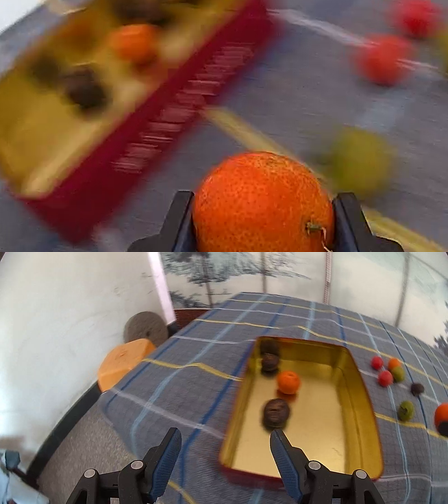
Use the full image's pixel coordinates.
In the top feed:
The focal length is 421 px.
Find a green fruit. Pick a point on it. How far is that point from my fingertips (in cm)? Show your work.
Where the fingertips would meet: pixel (268, 209), depth ≈ 12.9 cm
Green fruit: pixel (359, 159), depth ≈ 19.4 cm
Ahead = object depth − fingertip depth = 19.4 − 12.9 = 6.5 cm
Right of the fingertips ≈ 4.4 cm
Down from the fingertips ≈ -0.5 cm
Straight-line distance = √(ahead² + right² + down²) = √(6.5² + 4.4² + (-0.5)²) = 7.9 cm
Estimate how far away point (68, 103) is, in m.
0.352
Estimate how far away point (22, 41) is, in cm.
48.3
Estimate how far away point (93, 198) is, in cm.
22.8
